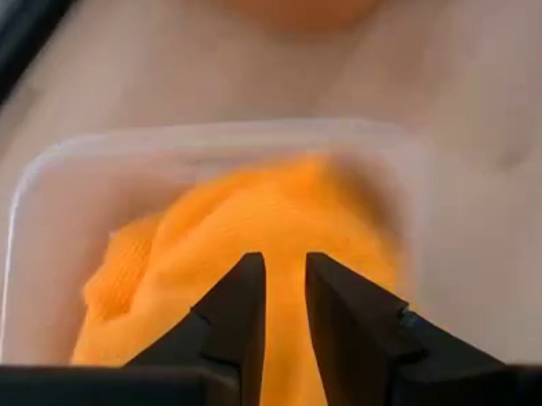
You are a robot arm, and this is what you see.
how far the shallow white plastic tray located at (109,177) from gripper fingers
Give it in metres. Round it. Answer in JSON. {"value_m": 0.16}
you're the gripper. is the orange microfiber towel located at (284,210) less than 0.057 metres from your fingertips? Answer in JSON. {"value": true}
